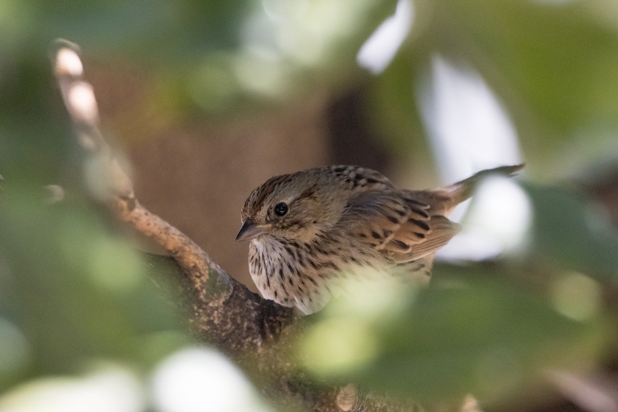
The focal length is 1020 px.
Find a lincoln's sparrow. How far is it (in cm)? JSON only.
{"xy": [345, 229], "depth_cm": 46.8}
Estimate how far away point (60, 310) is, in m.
0.224
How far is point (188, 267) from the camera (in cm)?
32.6
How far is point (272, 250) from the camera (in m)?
0.466
